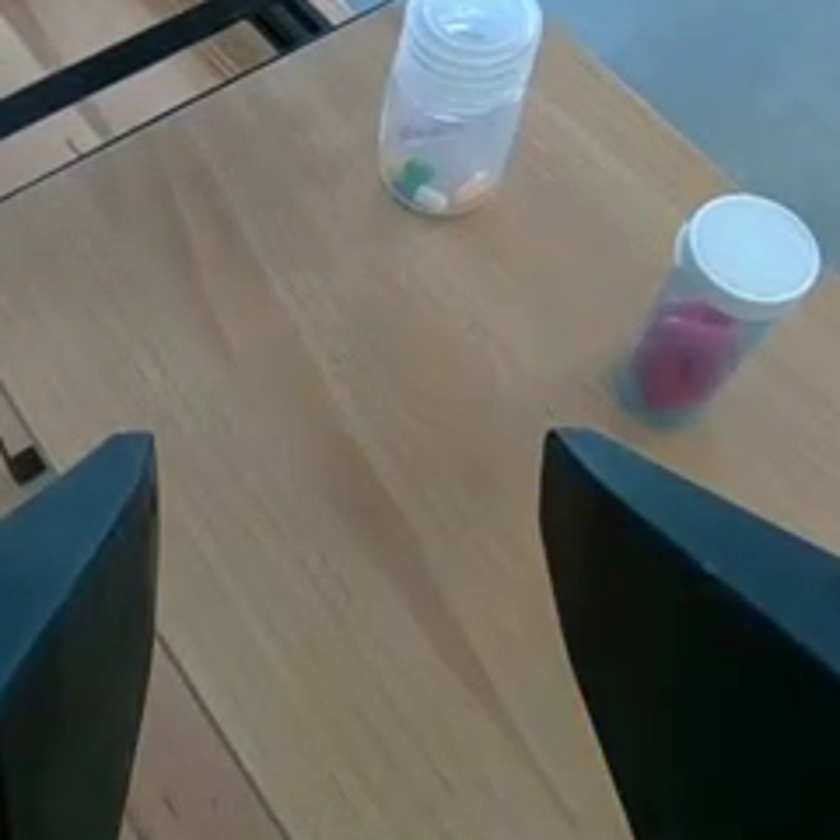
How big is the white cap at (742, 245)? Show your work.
Actual span ~ 2.6 cm
Opposite edges: (703, 206), (797, 300)
Span in the image = sqrt((797 - 703)**2 + (300 - 206)**2) = 133 px
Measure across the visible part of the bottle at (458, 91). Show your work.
Actual span ~ 3.3 cm
Opposite edges: (389, 75), (522, 106)
Span in the image = sqrt((522 - 389)**2 + (106 - 75)**2) = 137 px
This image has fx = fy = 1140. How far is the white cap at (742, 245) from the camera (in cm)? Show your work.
Depth = focal length * actual span / span in the image = 1140 * 2.6 / 133 = 22.3 cm
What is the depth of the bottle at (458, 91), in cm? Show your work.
Depth = focal length * actual span / span in the image = 1140 * 3.3 / 137 = 27.5 cm
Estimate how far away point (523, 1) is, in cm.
26.7
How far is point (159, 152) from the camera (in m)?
0.32
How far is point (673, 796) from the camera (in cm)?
8.1
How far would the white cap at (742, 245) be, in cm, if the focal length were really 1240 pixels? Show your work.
Depth = focal length * actual span / span in the image = 1240 * 2.6 / 133 = 24.2 cm
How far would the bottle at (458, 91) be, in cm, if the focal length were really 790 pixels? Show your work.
Depth = focal length * actual span / span in the image = 790 * 3.3 / 137 = 19.0 cm
